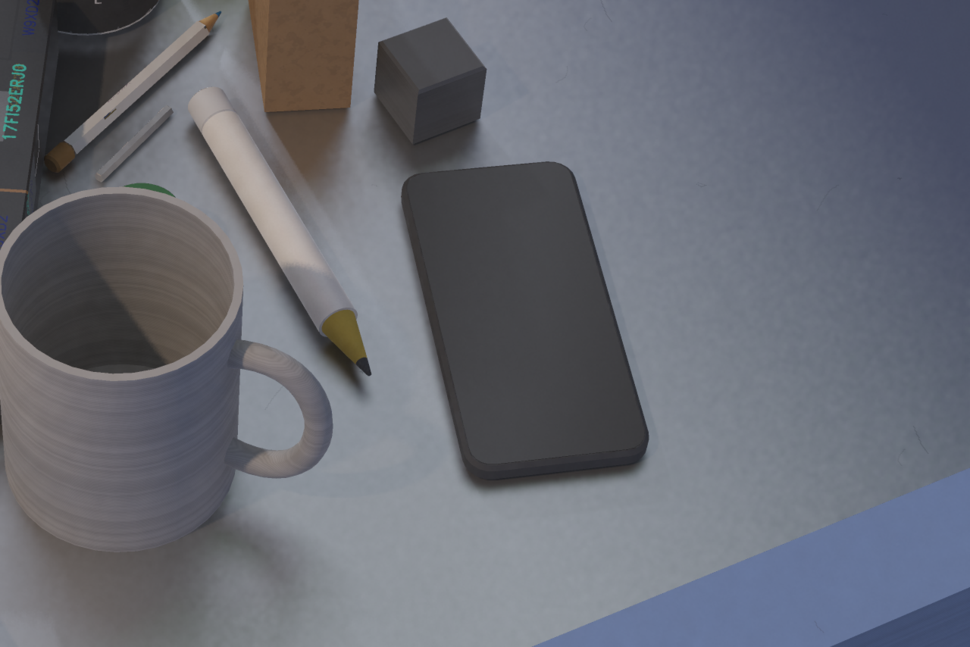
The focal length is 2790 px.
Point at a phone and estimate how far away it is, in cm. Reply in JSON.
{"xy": [522, 321], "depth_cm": 105.6}
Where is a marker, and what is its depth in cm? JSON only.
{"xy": [279, 223], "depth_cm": 106.5}
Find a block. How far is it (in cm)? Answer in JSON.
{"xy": [430, 80], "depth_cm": 109.6}
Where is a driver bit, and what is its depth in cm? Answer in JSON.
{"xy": [133, 143], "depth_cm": 109.8}
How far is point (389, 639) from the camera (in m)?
0.973
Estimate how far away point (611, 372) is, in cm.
104.5
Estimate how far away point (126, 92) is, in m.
1.110
